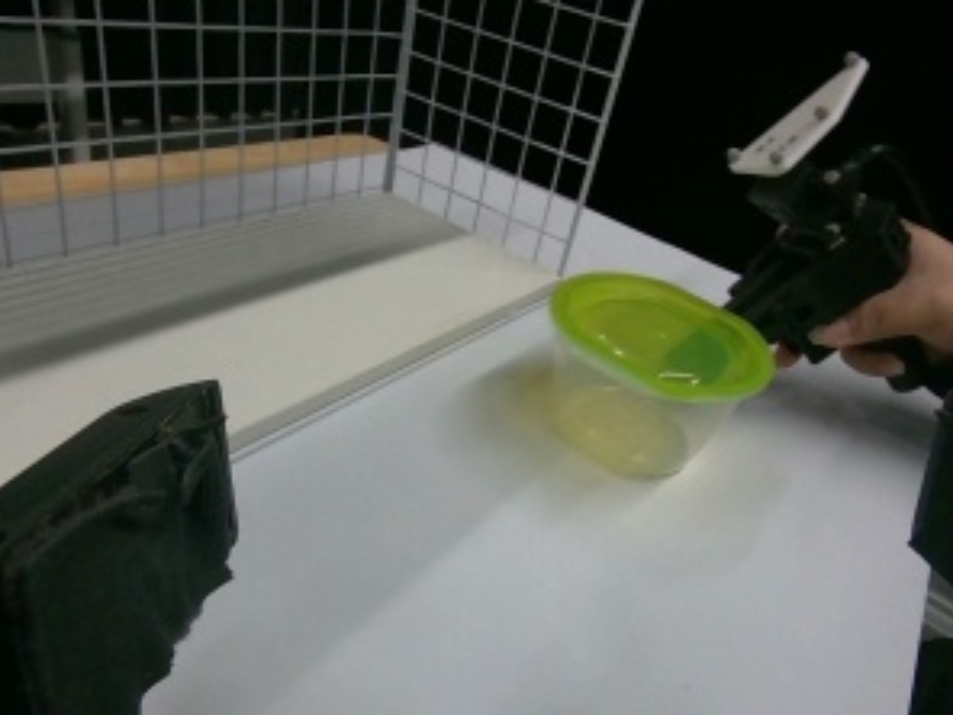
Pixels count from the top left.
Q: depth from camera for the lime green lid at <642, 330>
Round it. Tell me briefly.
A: The distance between the lens and the lime green lid at <642, 330> is 37 centimetres.
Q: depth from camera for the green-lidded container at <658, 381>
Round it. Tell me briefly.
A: The distance between the lens and the green-lidded container at <658, 381> is 29 centimetres.
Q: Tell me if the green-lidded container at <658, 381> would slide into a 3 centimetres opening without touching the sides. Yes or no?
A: no
